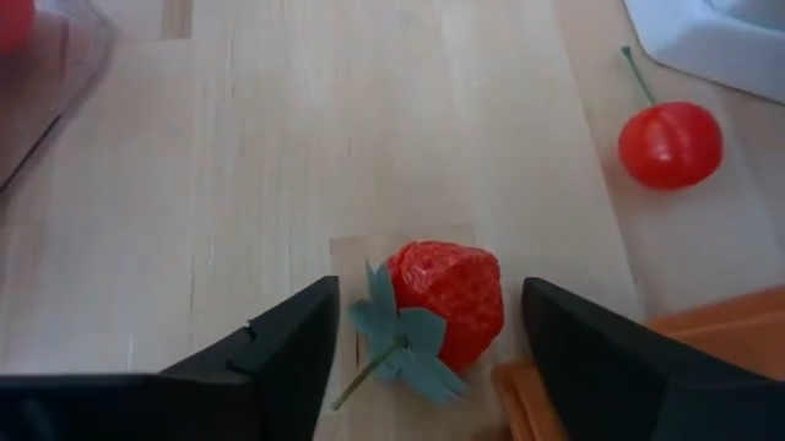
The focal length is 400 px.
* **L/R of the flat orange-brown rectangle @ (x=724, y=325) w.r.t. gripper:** right
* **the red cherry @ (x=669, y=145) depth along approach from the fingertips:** 13 millimetres
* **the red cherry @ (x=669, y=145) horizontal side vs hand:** right
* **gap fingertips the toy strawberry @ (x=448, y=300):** 18 millimetres
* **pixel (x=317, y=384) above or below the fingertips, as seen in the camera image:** below
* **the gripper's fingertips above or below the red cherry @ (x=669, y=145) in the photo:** below
